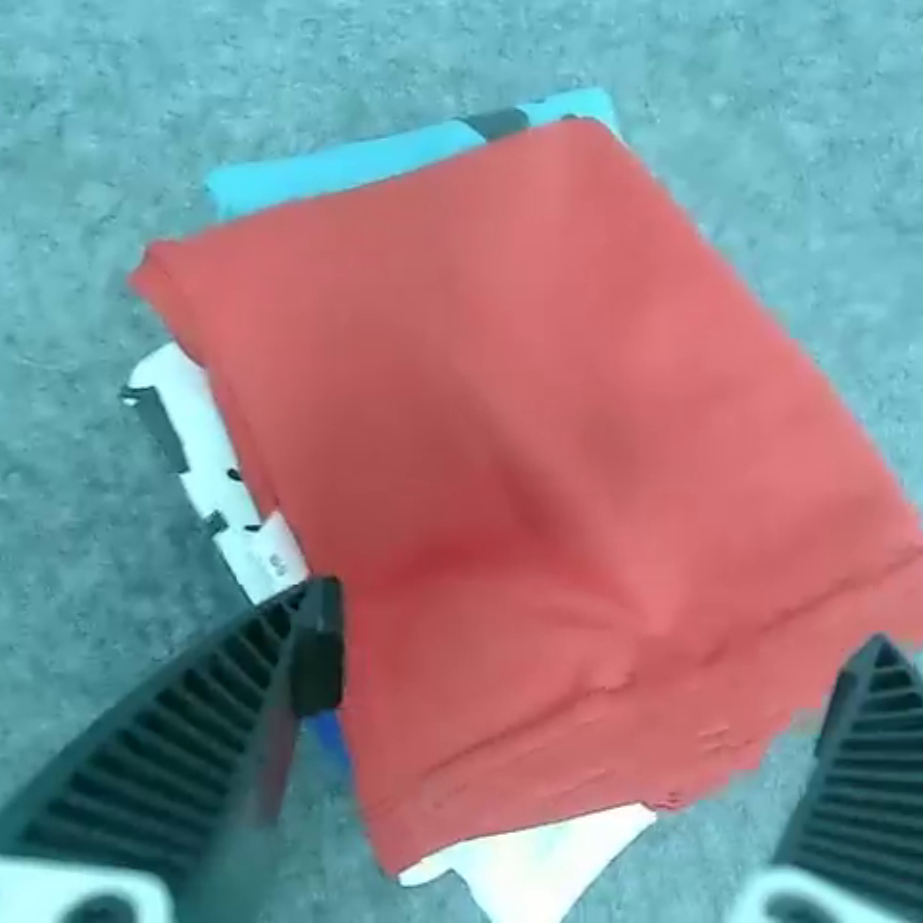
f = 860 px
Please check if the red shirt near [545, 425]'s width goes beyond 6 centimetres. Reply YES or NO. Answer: YES
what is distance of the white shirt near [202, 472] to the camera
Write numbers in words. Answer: twenty-one centimetres
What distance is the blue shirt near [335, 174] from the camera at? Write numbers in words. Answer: twenty-seven centimetres
